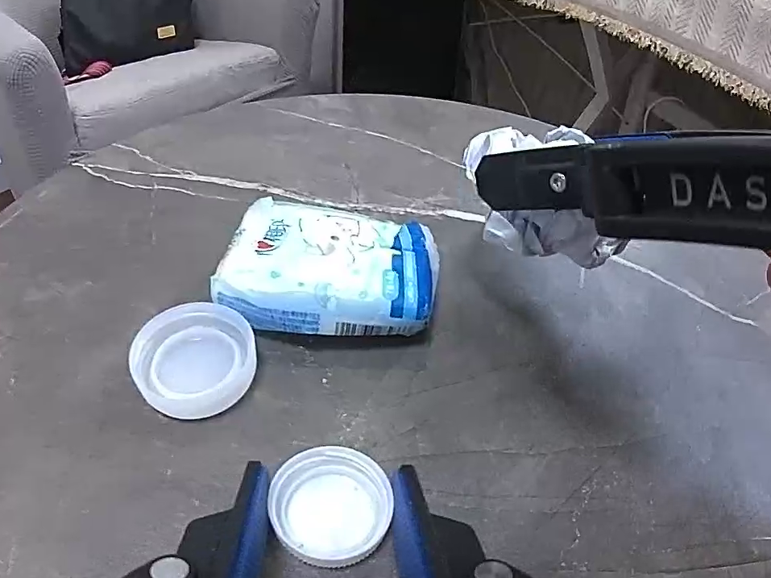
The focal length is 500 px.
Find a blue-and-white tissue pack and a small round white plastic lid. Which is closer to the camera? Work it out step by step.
Blue-and-white tissue pack: pixel (299, 268), depth ≈ 15.7 cm
Small round white plastic lid: pixel (330, 501), depth ≈ 12.4 cm
Comparison: 12.4 < 15.7
Closer: small round white plastic lid
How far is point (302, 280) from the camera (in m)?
0.154
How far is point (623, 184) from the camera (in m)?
0.076
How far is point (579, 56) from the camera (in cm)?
105.9
